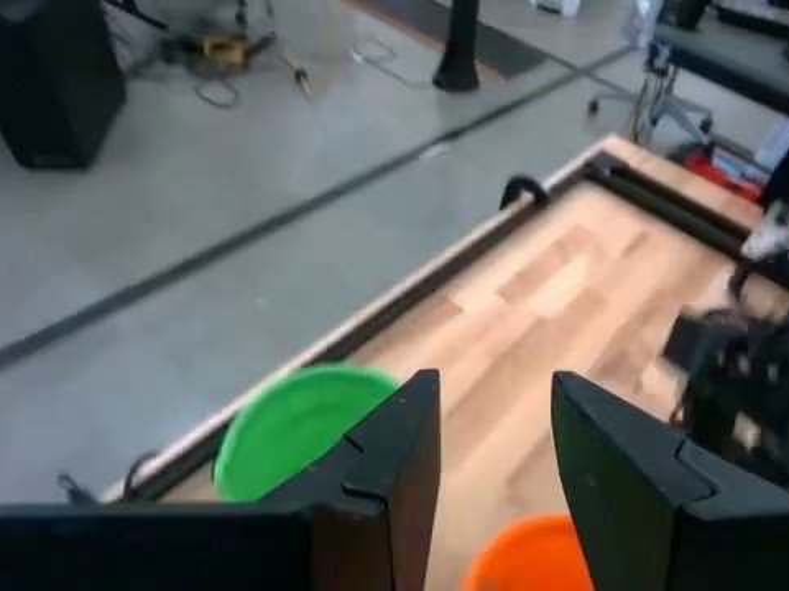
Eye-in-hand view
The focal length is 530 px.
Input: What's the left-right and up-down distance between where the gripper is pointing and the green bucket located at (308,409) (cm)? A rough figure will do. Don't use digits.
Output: Left fourteen centimetres / down twenty centimetres.
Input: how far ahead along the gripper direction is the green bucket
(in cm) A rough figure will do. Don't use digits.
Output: Thirty-one centimetres.
